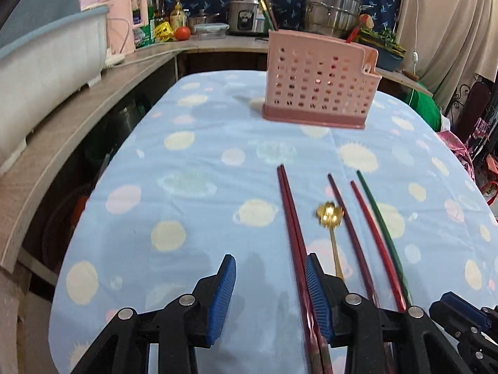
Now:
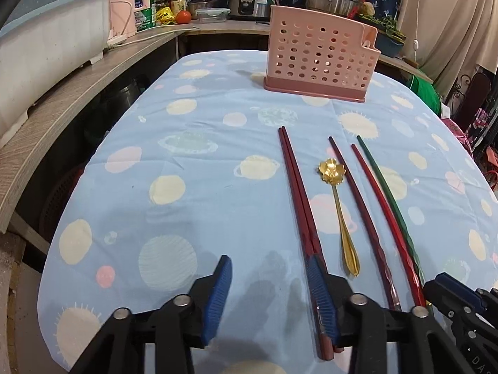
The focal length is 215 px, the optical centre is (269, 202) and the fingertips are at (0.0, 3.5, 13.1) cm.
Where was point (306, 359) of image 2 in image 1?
out of view
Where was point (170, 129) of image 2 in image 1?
[168, 166]
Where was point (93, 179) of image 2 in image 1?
[94, 218]
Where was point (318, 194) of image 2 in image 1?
[315, 240]
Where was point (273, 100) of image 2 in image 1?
[271, 133]
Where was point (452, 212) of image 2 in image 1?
[450, 245]
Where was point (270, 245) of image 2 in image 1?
[269, 295]
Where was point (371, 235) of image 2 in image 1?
[366, 279]
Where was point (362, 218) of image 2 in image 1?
[358, 262]
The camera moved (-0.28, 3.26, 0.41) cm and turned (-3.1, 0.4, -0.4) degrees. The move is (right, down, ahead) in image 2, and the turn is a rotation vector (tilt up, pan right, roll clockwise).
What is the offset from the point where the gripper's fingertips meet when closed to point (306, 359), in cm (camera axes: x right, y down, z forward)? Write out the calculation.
Match in image 1: out of view, so can't triangulate
Estimated depth ≈ 11.3 cm
Right of the camera ≈ 2.4 cm
Down from the camera ≈ 10.4 cm
Offset = (right, down, depth) - fingertips = (2.4, 10.4, 11.3) - (0.0, 3.5, 13.1) = (2.4, 6.9, -1.8) cm
Would closing now pinch that exact spot? no
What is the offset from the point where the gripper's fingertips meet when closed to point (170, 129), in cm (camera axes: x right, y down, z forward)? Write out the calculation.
Match in image 1: (168, 166)
Lens distortion: too large to triangulate
Estimated depth ≈ 23.4 cm
Right of the camera ≈ -12.3 cm
Down from the camera ≈ -9.0 cm
Offset = (right, down, depth) - fingertips = (-12.3, -9.0, 23.4) - (0.0, 3.5, 13.1) = (-12.3, -12.5, 10.3) cm
Would closing now pinch that exact spot? no
